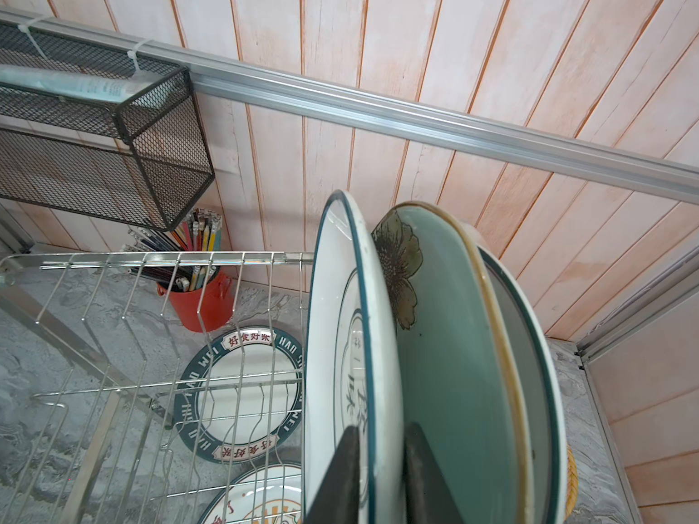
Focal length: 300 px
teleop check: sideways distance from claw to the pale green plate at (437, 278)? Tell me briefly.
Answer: Probably 0.9 inches right.
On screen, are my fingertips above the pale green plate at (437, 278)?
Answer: No.
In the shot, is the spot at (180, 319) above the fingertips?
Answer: Yes.
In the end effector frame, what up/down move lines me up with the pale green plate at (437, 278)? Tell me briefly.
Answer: That's 1.2 inches up, gripper frame.
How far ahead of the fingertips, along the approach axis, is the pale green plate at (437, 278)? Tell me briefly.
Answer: 1.7 inches from the fingertips.
